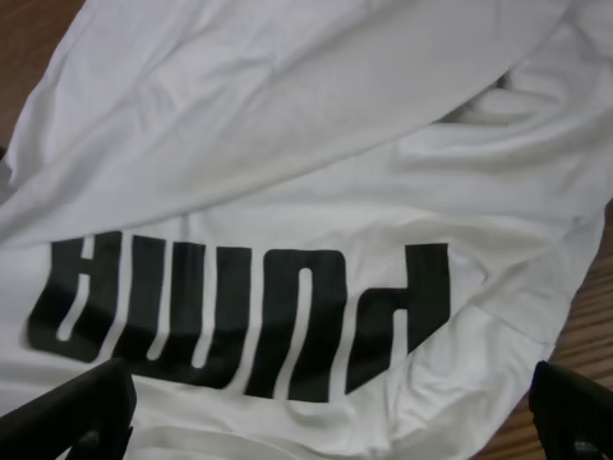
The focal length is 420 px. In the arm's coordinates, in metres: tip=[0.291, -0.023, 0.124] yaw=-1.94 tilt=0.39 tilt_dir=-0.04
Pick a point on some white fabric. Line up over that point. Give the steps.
White fabric: pixel (230, 127)
Where the gripper would land: (375, 278)
Gap right in the picture ≈ -0.083 m
Gap up in the picture ≈ 0.084 m
Picture right, in the arm's axes = (cos(yaw), sin(yaw)) = (cos(-1.94), sin(-1.94)) = (-0.361, -0.933)
Picture up, in the arm's axes = (-sin(yaw), cos(yaw)) = (0.933, -0.361)
Move = gap right × picture right + gap up × picture up = -0.083 × (-0.361, -0.933) + 0.084 × (0.933, -0.361) = (0.108, 0.047) m
New position = tip + move = (0.291, -0.023) + (0.108, 0.047) = (0.399, 0.024) m
Length of the move = √(0.108² + 0.047²) = 0.118 m
Lined up to begin with (within 0.02 m)? 0.118 ≥ 0.02, so no
